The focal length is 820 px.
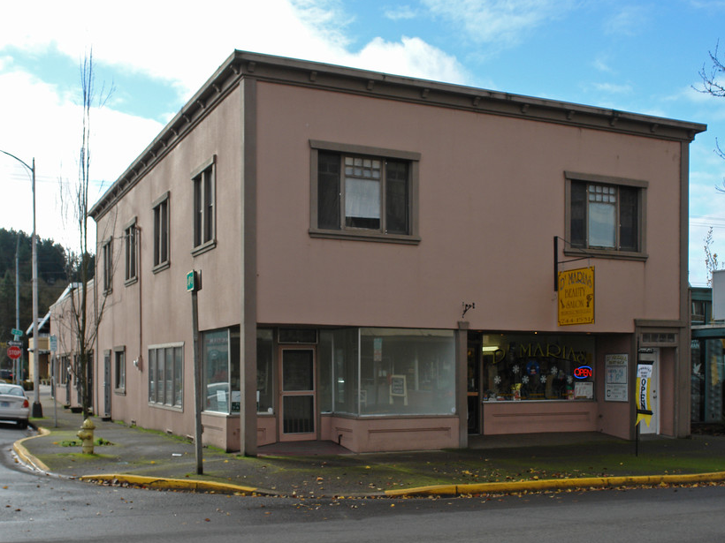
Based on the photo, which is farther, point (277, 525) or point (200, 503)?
point (200, 503)

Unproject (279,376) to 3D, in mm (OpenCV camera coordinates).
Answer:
(-1754, 2233, 17396)

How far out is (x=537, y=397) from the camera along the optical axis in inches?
772

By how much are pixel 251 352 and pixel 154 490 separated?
373 centimetres

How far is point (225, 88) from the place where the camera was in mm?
17123

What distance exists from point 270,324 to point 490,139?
255 inches

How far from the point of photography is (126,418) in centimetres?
2691

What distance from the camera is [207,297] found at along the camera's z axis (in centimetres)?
1842

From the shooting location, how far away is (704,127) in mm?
20527

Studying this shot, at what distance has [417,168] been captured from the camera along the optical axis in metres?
17.4

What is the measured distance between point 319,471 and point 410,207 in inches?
240

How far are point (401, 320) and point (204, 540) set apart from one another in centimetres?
893

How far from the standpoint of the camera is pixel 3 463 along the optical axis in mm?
16683

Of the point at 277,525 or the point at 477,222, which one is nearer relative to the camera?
the point at 277,525

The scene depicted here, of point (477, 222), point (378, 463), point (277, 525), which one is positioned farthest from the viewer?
point (477, 222)

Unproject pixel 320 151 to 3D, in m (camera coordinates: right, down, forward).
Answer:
(-0.85, -2.45, 16.70)

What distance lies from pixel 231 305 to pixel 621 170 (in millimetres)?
9940

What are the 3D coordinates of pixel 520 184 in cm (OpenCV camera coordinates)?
(358, -197, 1849)

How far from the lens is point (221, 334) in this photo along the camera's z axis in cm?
1786

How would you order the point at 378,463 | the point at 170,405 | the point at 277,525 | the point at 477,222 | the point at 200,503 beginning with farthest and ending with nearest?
1. the point at 170,405
2. the point at 477,222
3. the point at 378,463
4. the point at 200,503
5. the point at 277,525

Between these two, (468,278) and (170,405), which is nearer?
(468,278)

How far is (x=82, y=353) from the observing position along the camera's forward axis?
20.0 meters

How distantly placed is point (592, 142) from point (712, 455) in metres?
7.60
